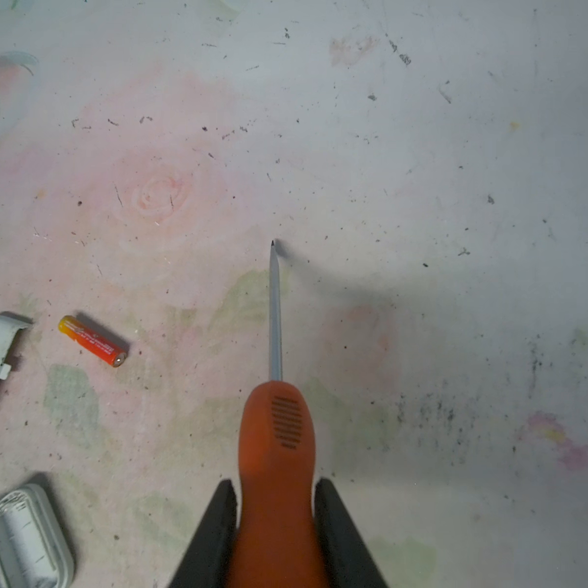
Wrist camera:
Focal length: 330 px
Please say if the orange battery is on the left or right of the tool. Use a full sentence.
The orange battery lies to the gripper's left.
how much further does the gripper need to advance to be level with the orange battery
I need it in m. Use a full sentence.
For the fingertips to be even with the orange battery, the arm must advance 0.099m.
